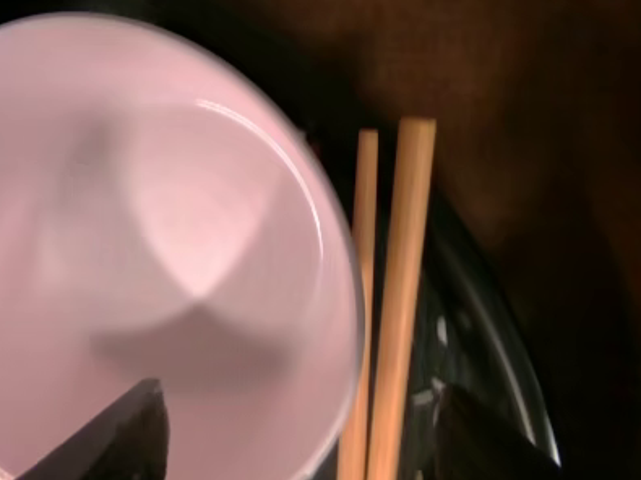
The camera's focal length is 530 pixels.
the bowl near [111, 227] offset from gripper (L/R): left: 5.5 centimetres
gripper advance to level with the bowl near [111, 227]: 7.0 centimetres
